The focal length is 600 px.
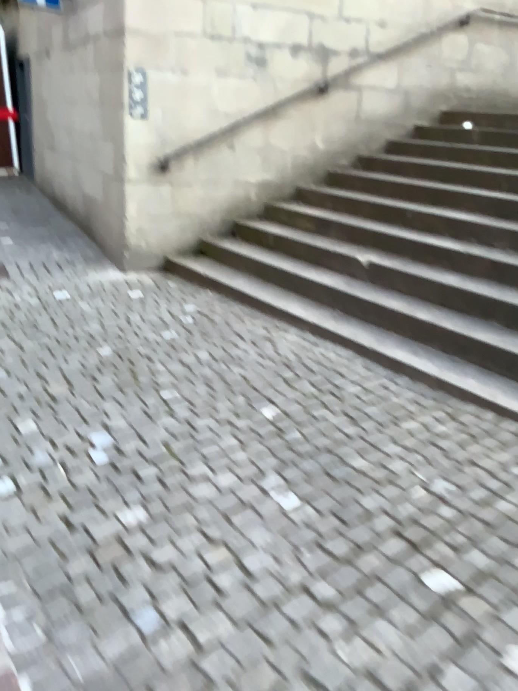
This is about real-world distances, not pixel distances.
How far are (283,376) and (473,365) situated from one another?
105 centimetres

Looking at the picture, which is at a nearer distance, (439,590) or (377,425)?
(439,590)

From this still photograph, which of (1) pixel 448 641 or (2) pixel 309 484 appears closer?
(1) pixel 448 641

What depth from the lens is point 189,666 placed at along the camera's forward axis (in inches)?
63.1

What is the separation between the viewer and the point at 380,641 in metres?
1.66

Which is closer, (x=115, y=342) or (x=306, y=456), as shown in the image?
(x=306, y=456)

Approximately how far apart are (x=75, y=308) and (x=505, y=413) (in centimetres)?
297

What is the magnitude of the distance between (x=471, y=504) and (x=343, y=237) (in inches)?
123

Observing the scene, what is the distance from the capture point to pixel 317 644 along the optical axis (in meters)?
1.65

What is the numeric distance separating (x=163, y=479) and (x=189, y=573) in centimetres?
52

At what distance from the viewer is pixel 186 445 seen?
8.52 feet

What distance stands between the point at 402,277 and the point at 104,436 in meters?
2.44

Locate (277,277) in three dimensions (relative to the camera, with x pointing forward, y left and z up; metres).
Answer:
(4.61, -0.14, 0.52)

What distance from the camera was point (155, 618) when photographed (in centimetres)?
173

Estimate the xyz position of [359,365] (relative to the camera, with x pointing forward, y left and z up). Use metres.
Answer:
(3.48, -0.59, -0.12)

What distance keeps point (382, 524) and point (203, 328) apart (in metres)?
2.25

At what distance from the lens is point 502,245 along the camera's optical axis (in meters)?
4.15

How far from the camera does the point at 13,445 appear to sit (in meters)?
2.55

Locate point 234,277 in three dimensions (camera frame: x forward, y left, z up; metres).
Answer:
(4.75, 0.19, 0.54)

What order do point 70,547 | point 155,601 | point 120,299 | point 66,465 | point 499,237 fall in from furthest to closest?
point 120,299 > point 499,237 > point 66,465 > point 70,547 > point 155,601

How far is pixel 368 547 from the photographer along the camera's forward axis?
79.2 inches

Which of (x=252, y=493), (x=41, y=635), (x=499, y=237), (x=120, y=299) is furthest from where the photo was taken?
(x=120, y=299)

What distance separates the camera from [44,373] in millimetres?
3288
